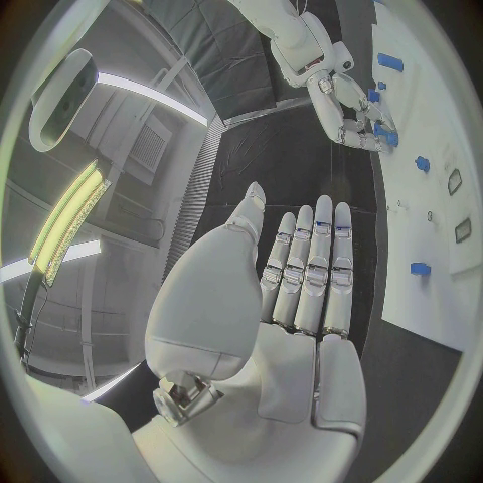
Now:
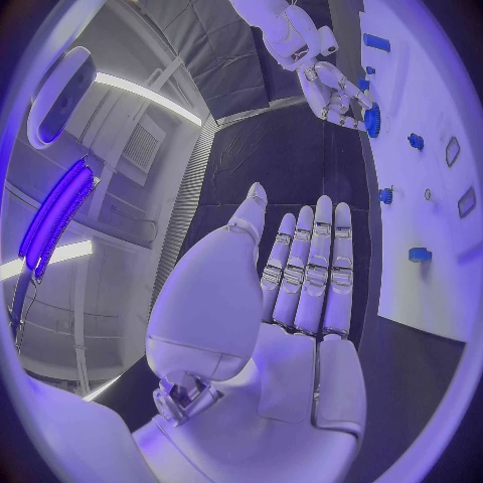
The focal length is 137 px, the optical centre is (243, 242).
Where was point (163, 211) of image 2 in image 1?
[170, 211]
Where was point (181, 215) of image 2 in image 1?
[189, 215]
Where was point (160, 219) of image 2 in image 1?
[167, 219]
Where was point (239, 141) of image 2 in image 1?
[247, 142]
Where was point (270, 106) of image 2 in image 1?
[277, 106]
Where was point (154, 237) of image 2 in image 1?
[161, 237]
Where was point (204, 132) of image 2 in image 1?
[211, 132]
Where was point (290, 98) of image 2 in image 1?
[297, 98]
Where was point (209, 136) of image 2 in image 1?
[216, 136]
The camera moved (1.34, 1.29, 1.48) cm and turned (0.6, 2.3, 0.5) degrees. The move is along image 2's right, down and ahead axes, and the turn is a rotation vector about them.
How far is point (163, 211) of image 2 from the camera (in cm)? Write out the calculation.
Match in image 1: (170, 211)
Lens distortion: too large to triangulate
Depth ~ 147.9 cm
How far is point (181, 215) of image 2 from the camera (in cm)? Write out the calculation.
Match in image 1: (189, 215)
Lens distortion: small
Without the rotation = (189, 215) rotated by (-0.6, -2.3, -0.5) degrees = (182, 217)
Parallax in y = 217 - 215 = 2 px, too small to triangulate
Depth ~ 127.6 cm
